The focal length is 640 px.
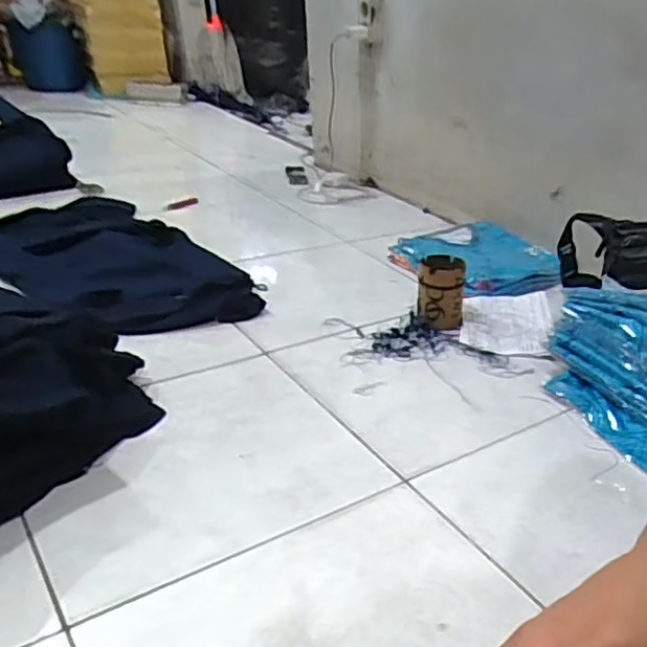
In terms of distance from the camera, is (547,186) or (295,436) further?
(547,186)

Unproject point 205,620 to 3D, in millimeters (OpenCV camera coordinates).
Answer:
(-114, 290, 610)

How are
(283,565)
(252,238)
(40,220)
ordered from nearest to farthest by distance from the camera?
(283,565)
(40,220)
(252,238)

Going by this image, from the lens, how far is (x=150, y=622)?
0.615 meters

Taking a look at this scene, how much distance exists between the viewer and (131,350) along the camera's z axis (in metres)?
1.095

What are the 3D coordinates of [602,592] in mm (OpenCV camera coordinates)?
(128, 123, 263)

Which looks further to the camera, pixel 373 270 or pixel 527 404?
pixel 373 270

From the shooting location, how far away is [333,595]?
0.631 meters

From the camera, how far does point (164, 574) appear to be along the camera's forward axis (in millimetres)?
677

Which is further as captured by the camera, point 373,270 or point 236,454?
point 373,270

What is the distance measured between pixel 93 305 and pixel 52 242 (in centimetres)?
33.8

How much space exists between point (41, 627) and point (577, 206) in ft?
4.005

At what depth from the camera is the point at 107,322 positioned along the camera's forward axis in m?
1.125

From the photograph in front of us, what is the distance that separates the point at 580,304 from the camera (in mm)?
927

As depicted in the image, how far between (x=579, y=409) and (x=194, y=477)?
54.5 centimetres

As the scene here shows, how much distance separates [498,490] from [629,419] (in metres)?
0.253

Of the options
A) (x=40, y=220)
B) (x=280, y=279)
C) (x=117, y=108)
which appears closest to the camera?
(x=280, y=279)

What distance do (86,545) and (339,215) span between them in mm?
1155

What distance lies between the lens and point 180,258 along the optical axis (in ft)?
4.630

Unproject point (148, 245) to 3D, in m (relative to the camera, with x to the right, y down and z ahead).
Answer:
(-0.336, -0.137, 1.431)

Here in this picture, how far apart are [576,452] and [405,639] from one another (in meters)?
0.382

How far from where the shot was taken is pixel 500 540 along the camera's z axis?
26.65 inches

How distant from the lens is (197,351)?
1101mm
